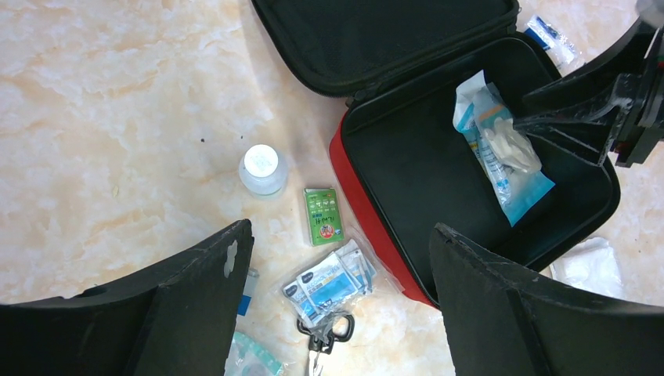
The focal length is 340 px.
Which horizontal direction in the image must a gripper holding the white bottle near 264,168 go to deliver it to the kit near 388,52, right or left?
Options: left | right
right

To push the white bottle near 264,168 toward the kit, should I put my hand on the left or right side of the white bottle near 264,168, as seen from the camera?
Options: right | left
left

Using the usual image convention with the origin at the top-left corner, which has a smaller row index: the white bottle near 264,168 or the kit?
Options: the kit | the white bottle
the kit

